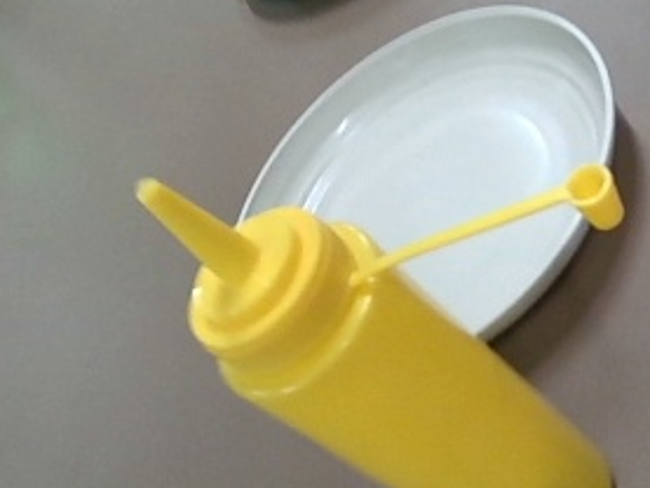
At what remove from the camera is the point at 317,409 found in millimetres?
207

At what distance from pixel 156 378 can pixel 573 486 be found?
0.269 meters

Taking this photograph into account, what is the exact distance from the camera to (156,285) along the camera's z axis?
20.77 inches

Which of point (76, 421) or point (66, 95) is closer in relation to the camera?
point (76, 421)

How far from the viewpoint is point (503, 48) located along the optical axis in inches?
16.80

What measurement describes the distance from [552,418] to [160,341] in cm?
27.9

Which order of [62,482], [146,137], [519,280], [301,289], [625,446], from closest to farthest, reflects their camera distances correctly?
[301,289] → [625,446] → [519,280] → [62,482] → [146,137]

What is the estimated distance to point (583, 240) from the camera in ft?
1.141

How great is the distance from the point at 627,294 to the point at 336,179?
0.595 ft

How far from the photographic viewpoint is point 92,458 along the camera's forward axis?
0.474 meters

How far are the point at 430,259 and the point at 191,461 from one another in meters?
0.144

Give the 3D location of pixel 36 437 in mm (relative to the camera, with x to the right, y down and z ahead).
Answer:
(-151, 104, 516)

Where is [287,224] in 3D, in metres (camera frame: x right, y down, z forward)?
(-0.007, -0.004, 0.204)

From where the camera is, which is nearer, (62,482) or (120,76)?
(62,482)

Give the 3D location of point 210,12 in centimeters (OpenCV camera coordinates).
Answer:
(-7.9, -16.6, 68.7)

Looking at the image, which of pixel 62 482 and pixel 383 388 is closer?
pixel 383 388

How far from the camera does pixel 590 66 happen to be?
371 mm

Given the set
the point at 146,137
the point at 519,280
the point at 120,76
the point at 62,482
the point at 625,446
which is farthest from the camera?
the point at 120,76

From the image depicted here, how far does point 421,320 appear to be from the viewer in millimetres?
212

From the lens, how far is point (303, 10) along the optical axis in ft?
1.980

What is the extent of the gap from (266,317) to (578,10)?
30.0cm

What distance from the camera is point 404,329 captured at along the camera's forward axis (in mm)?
207

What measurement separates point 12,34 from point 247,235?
80.1cm
